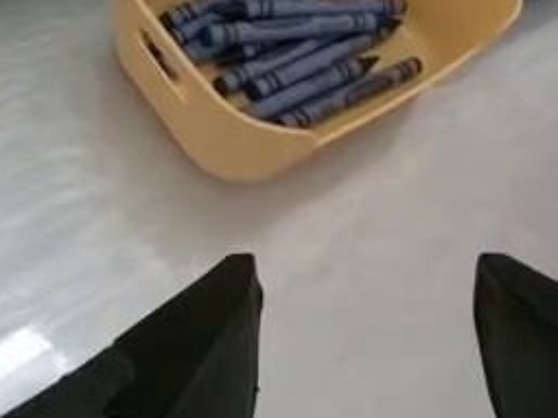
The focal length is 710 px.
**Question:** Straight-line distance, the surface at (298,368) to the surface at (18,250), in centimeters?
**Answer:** Around 10.6 cm

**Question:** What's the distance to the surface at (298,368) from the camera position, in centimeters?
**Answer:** Around 26.0 cm

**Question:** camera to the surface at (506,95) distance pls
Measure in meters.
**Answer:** Around 0.352 m

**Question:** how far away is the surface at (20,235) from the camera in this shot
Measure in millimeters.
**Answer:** Around 245 mm

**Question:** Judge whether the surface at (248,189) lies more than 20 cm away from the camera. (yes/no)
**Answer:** Yes

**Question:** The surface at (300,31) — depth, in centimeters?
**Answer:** Around 29.8 cm

